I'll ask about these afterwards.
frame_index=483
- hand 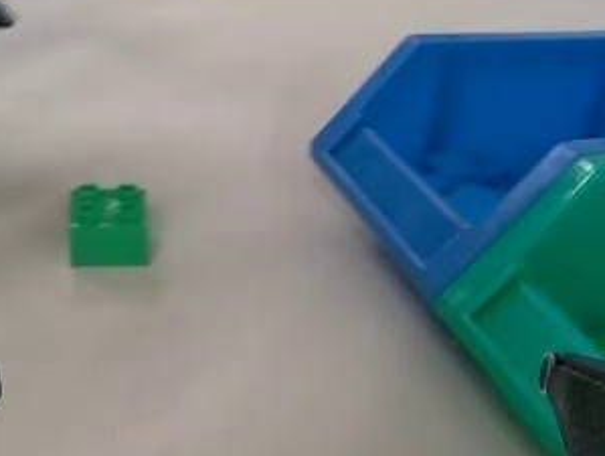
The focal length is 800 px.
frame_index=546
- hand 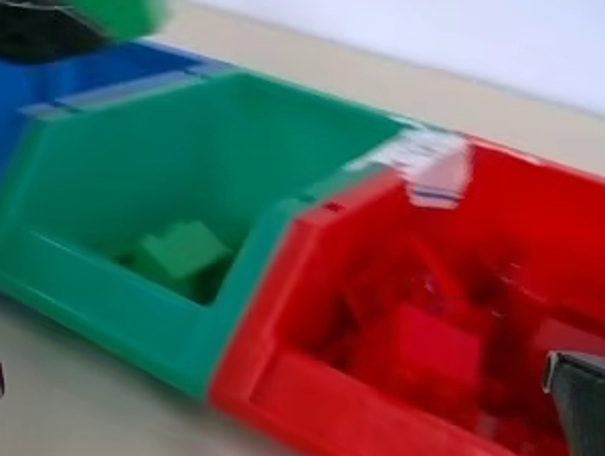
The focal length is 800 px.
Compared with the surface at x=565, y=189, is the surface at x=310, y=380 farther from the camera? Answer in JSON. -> {"value": false}
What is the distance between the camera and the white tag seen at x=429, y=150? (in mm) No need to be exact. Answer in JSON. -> {"value_mm": 333}
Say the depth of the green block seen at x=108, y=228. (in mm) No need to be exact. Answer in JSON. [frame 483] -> {"value_mm": 298}
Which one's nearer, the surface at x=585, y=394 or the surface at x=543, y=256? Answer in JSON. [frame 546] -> {"value": "surface at x=585, y=394"}
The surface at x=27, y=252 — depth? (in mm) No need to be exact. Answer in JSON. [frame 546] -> {"value_mm": 286}
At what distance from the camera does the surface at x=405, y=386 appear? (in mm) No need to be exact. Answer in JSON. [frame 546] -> {"value_mm": 237}
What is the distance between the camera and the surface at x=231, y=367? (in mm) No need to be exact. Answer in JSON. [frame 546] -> {"value_mm": 246}
